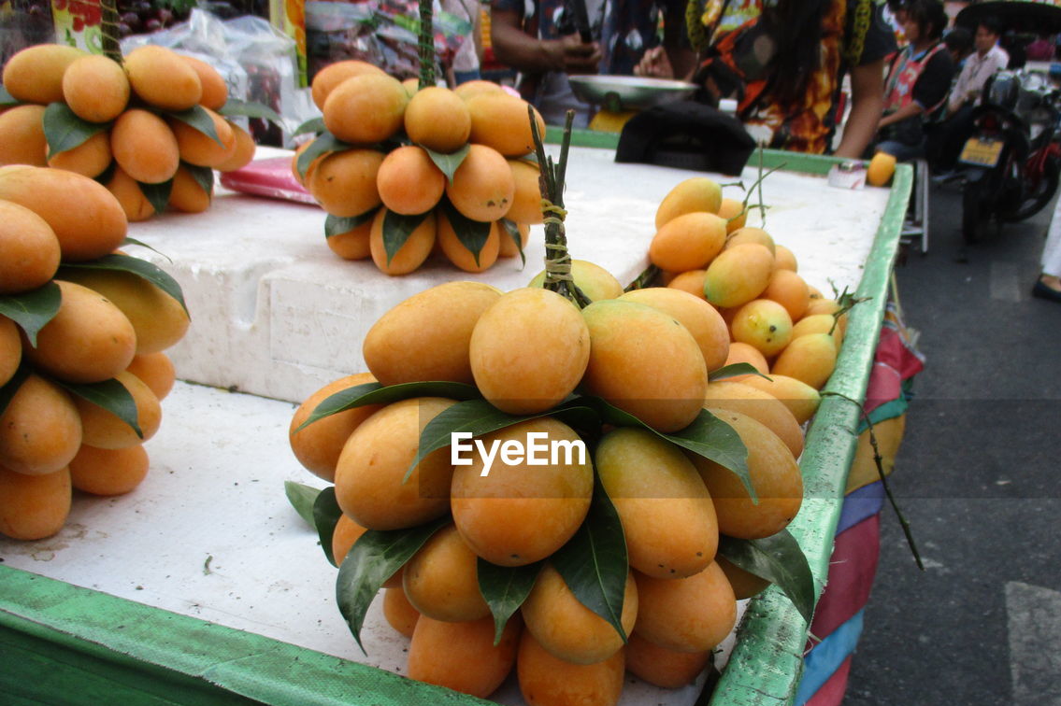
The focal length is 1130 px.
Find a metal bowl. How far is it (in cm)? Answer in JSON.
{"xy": [628, 91], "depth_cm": 212.5}
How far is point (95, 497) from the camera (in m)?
0.972
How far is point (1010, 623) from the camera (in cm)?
165.6
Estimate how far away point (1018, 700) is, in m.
1.506
